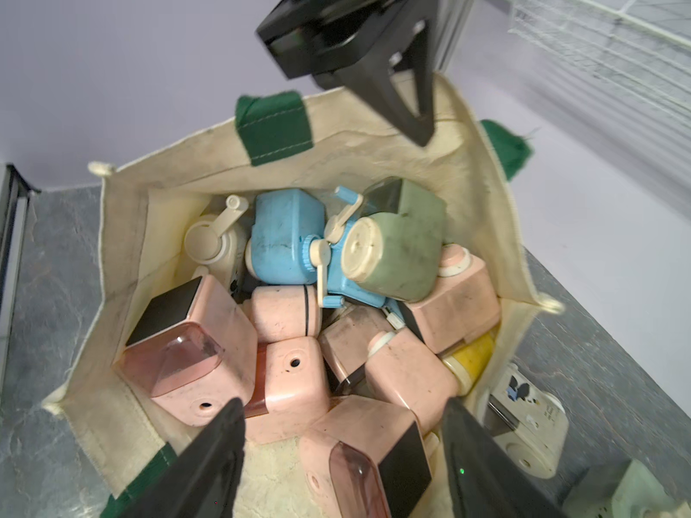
Q1. Along the approach direction, how far must the gripper still advance to reach the pale green sharpener near (391, 254)?
1. 13.7 cm 2. 7.6 cm
A1. 1

Q2. Along the gripper's pointing direction, would the pink pencil sharpener near (290, 400) lie beyond a 11 cm advance?
1. Yes 2. No
A2. 2

Q3. Which direction, left or right, aligns the end effector with the pale green sharpener near (391, 254)?
1. right 2. left
A3. 1

